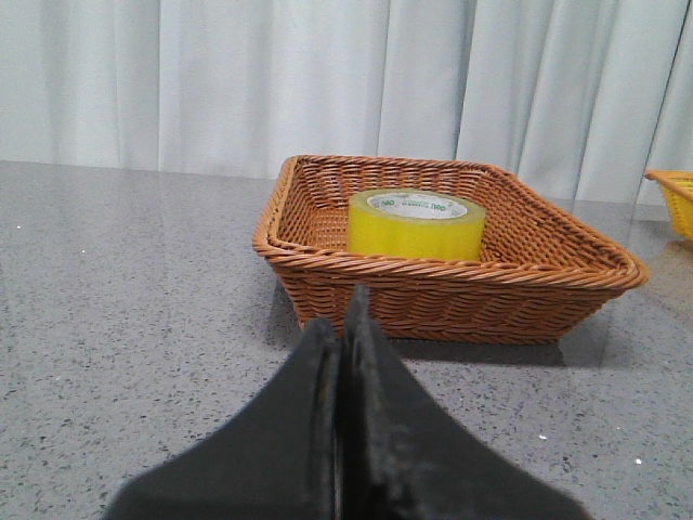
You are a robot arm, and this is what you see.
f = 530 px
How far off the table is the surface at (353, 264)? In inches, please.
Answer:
2.6 in
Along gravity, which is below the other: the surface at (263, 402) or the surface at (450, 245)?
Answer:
the surface at (450, 245)
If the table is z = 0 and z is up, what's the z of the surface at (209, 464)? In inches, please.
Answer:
4.9 in
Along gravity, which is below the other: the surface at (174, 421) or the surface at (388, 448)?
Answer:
the surface at (174, 421)
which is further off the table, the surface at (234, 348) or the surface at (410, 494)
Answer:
the surface at (410, 494)
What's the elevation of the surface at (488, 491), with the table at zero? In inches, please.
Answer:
5.0 in
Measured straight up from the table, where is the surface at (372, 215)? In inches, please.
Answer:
2.5 in
